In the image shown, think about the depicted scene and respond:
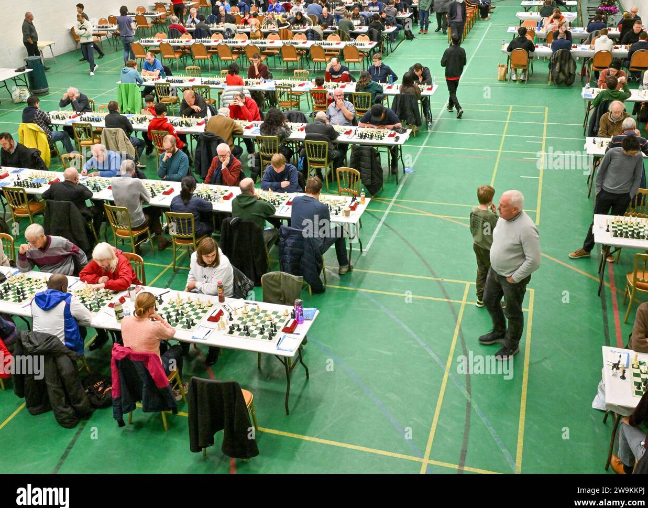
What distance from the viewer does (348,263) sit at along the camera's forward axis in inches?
366

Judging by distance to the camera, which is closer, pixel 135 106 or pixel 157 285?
pixel 157 285

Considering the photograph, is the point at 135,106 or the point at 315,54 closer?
the point at 135,106

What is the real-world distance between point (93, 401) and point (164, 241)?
3.86 m

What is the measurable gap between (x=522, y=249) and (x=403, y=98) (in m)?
7.76

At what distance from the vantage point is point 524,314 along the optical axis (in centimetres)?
817

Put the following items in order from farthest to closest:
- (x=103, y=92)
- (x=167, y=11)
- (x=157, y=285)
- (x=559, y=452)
(x=167, y=11), (x=103, y=92), (x=157, y=285), (x=559, y=452)

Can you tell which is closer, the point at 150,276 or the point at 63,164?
the point at 150,276

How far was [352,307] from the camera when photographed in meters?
8.50

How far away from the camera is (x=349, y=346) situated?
7.74 m

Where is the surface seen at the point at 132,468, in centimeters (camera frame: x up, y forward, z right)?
(-217, 616, -193)

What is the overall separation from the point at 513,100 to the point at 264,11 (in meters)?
15.6

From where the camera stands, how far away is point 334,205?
9.25 m

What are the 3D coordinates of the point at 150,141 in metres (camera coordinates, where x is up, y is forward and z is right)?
(2.50, 13.59, -3.88)

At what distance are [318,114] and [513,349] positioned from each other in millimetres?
6258

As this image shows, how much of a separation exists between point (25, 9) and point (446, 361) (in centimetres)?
2070

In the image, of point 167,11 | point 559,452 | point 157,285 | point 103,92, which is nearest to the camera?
point 559,452

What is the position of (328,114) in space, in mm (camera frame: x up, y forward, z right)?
(2849, 12411, 97)

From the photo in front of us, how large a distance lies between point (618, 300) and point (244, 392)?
5295 mm

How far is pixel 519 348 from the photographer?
7.59m

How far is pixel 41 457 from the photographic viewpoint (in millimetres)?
6366

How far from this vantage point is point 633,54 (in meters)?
15.6

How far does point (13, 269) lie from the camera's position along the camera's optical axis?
26.6ft
